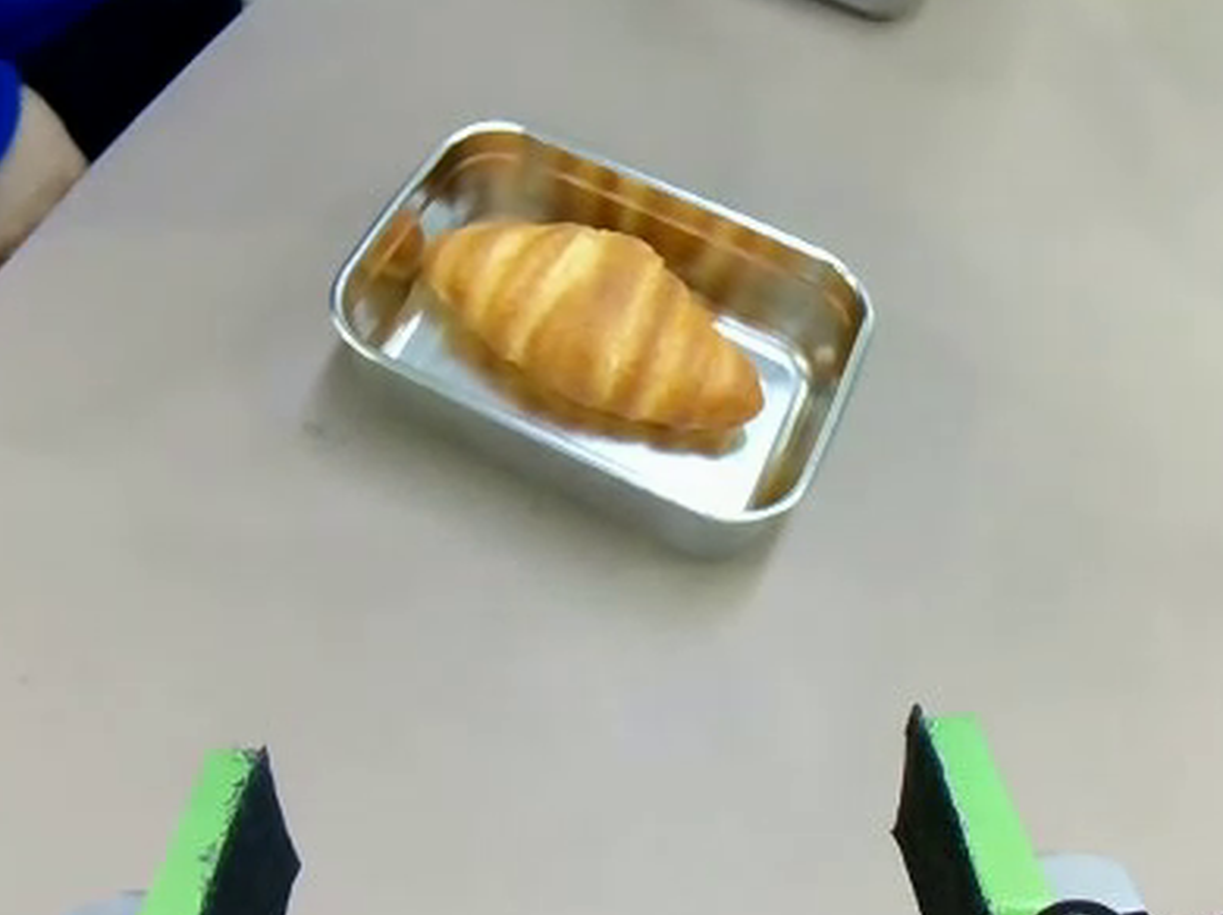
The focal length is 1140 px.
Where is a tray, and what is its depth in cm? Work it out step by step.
Pixel: (788, 302)
Opposite edges: (529, 468), (670, 185)
Size in pixels = √((670 - 529)² + (468 - 185)²) = 316 px
Physical size ≈ 12.5 cm
Distance = focal length × physical size / size in pixels = 1140 × 12.5 / 316 = 45.1 cm
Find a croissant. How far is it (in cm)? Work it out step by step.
Pixel: (578, 302)
Opposite edges: (466, 227), (744, 419)
Size in pixels = √((744 - 466)² + (419 - 227)²) = 338 px
Physical size ≈ 13.5 cm
Distance = focal length × physical size / size in pixels = 1140 × 13.5 / 338 = 45.5 cm
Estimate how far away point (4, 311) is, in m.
0.45
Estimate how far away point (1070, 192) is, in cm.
54.7
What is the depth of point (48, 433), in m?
0.42
